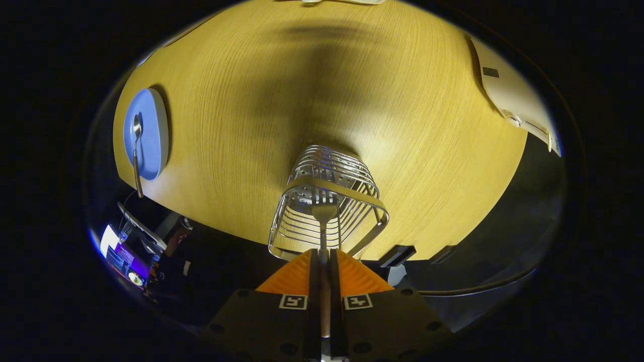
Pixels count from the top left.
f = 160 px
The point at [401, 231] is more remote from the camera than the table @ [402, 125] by 110 millimeters.
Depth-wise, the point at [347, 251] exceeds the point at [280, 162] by 110 millimeters.
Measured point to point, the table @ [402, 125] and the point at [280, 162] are 148 millimeters apart.
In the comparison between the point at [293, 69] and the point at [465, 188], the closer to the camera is the point at [293, 69].
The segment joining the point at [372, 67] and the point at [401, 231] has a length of 283 millimeters.
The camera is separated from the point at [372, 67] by 115 millimeters.
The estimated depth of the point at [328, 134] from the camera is 167 millimeters.
